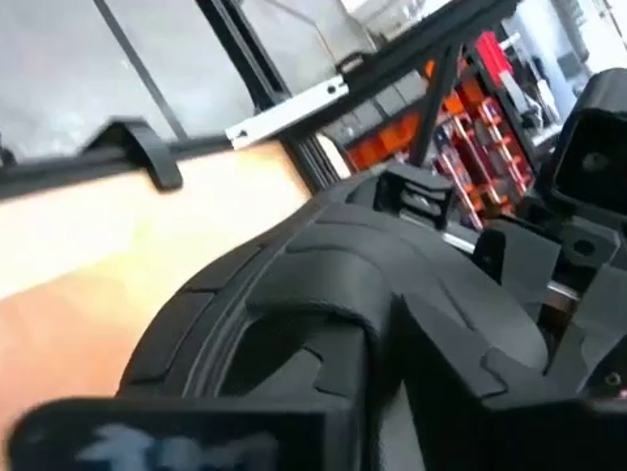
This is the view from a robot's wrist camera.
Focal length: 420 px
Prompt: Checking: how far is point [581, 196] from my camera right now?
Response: around 0.152 meters

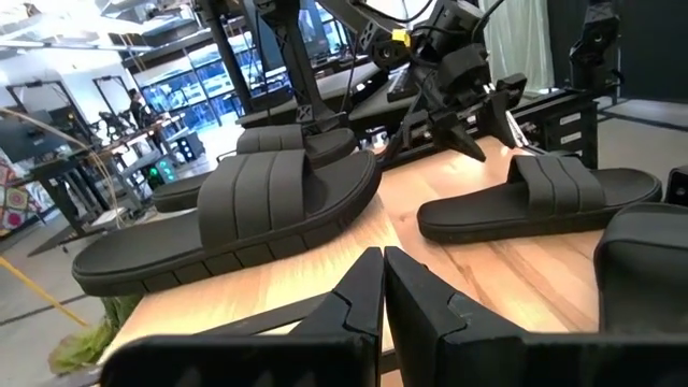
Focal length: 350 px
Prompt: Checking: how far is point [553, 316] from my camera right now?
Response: around 0.308 meters

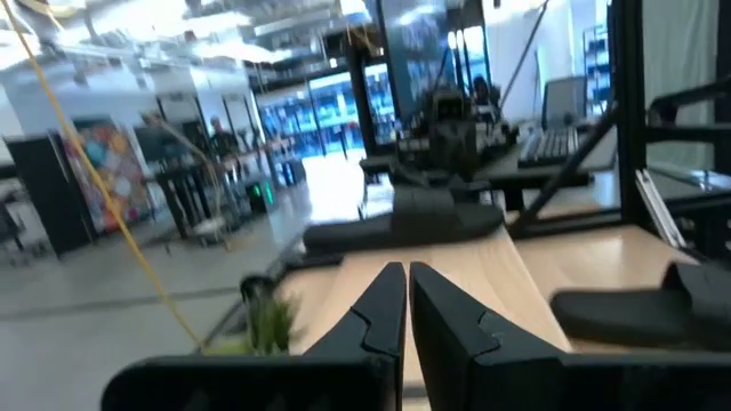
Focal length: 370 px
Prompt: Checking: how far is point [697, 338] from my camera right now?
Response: around 0.381 meters

